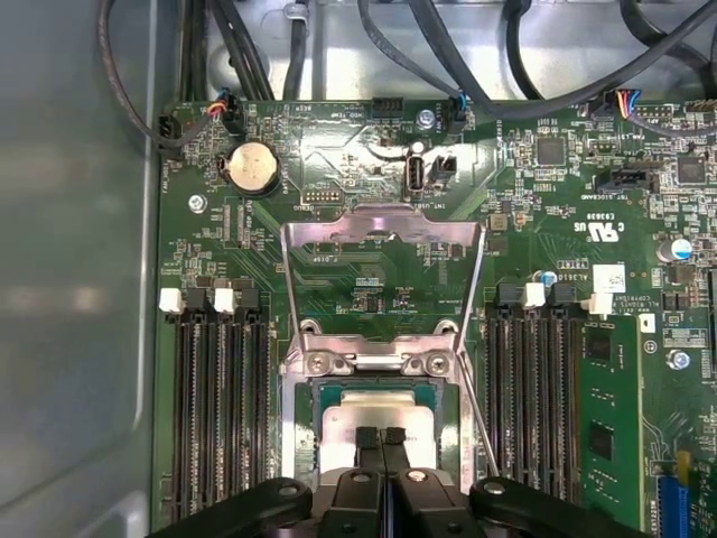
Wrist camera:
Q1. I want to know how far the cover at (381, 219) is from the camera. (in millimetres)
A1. Maybe 175 mm.

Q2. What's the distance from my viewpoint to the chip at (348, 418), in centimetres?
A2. It's roughly 16.8 cm from the lens.

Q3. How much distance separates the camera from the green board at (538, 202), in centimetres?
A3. Its depth is about 18.2 cm.

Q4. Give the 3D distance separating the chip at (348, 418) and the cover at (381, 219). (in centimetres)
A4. Approximately 7.8 cm.

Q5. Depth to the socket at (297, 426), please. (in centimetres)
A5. Around 17.5 cm.

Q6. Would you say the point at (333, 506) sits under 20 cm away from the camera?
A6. Yes.

